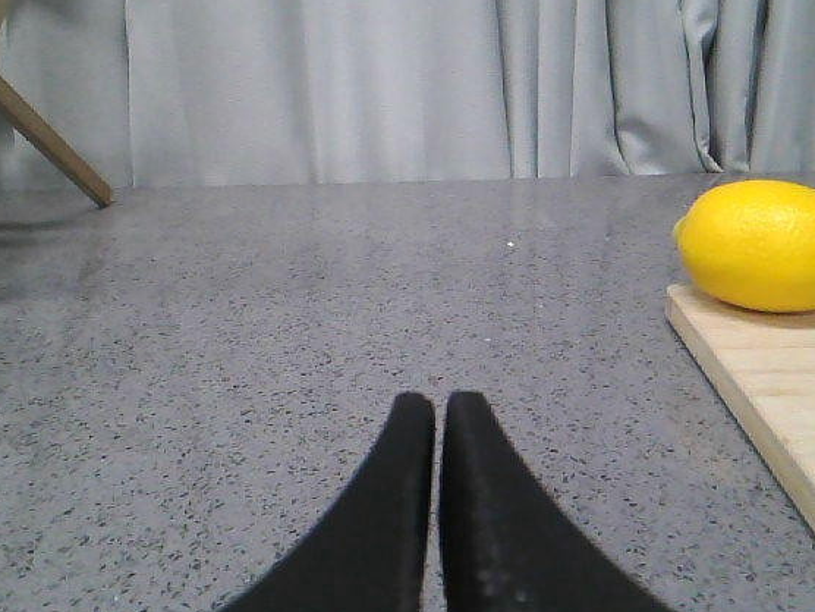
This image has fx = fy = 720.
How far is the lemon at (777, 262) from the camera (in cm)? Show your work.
Real span: about 6.3 cm
Opposite edges: (777, 181), (777, 311)
Apparent span = 311 - 181 = 130 px
Distance = focal length * real span / apparent span = 720 * 6.3 / 130 = 34.9 cm
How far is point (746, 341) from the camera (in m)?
0.334
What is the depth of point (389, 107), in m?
0.704
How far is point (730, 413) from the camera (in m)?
0.311
